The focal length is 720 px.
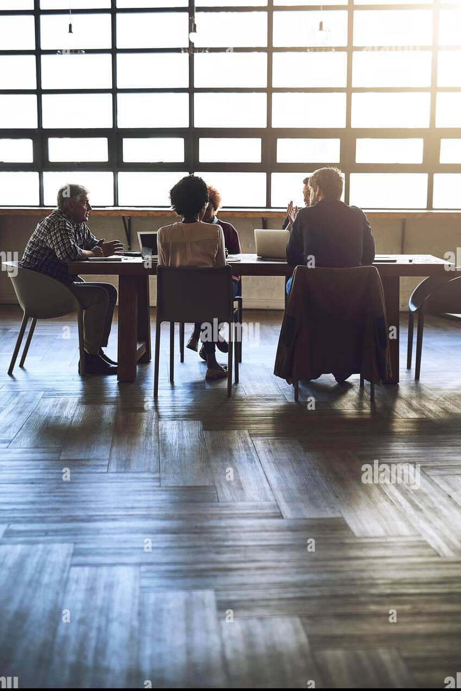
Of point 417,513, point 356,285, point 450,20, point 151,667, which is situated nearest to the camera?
point 151,667

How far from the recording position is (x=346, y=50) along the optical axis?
290 inches

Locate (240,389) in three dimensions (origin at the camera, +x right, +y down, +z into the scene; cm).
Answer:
(6, 27, 432)

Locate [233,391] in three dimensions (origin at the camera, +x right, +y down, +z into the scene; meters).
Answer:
(0.02, 0.27, 4.29)

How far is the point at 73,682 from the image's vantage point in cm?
159

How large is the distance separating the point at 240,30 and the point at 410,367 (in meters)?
4.38

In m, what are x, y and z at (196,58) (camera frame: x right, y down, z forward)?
(-0.35, -2.97, 7.49)

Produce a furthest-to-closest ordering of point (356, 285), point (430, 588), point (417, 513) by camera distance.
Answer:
point (356, 285) > point (417, 513) > point (430, 588)

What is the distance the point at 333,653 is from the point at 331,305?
2361 mm

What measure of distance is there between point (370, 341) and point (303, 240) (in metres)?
0.74

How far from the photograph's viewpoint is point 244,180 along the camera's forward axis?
772 cm

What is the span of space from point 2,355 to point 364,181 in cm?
433

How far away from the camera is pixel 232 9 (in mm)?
7380

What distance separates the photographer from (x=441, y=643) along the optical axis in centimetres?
175

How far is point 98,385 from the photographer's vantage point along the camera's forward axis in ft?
14.4

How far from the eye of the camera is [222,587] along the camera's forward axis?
2.00 m

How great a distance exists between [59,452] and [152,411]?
0.77 meters

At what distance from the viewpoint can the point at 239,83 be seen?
7543 millimetres

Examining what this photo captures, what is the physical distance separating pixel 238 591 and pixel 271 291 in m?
5.93

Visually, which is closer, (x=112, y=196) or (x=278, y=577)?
(x=278, y=577)

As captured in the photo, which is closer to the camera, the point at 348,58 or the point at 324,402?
the point at 324,402

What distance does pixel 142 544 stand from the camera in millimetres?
2262

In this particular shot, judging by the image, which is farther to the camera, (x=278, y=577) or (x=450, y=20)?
(x=450, y=20)
